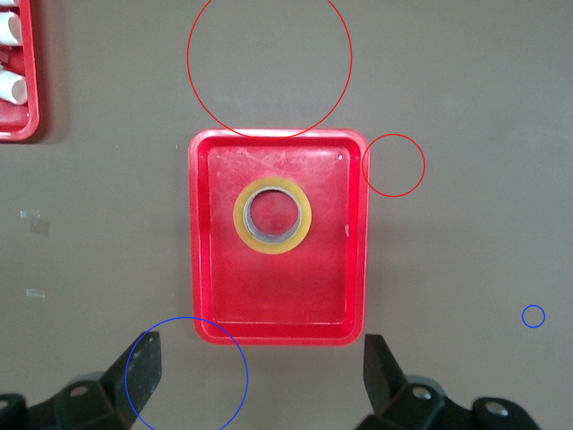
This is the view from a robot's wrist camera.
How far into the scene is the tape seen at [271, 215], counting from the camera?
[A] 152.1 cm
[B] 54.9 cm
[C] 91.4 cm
[B] 54.9 cm
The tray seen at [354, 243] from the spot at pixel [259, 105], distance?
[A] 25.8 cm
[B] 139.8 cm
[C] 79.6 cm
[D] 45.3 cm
[A] 25.8 cm
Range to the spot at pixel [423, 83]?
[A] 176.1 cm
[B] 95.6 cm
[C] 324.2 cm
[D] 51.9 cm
[D] 51.9 cm
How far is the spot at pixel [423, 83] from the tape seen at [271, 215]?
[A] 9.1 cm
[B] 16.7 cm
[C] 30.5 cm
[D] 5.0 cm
[C] 30.5 cm
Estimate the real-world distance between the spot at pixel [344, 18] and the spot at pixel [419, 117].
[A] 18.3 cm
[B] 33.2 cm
[A] 18.3 cm
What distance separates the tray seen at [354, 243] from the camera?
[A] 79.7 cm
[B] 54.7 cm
[B] 54.7 cm
